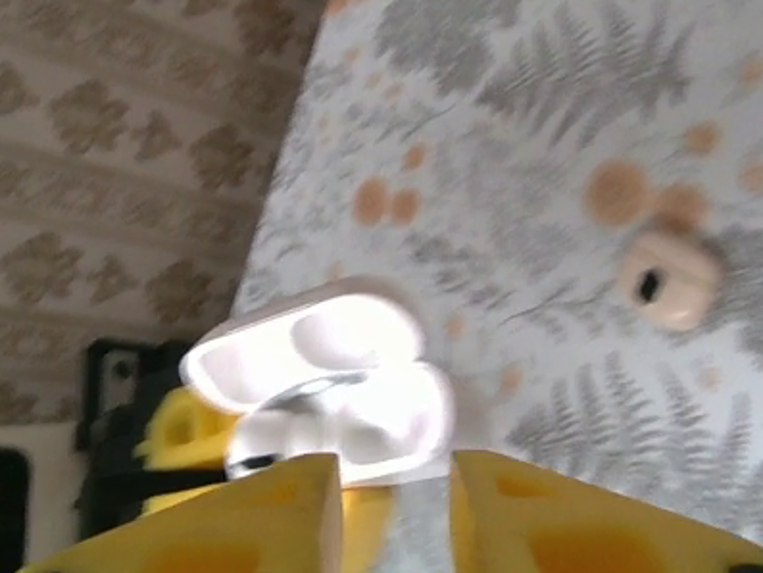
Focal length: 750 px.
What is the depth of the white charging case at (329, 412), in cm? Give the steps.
Physical size ~ 4.1 cm
Opposite edges: (280, 302), (361, 482)
Size in pixels = sqrt((361 - 280)**2 + (482 - 302)**2) = 197 px
Depth = focal length * physical size / size in pixels = 750 * 4.1 / 197 = 15.6 cm
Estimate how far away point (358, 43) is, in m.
0.661
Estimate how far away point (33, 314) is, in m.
0.672
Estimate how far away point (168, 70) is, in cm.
70.4
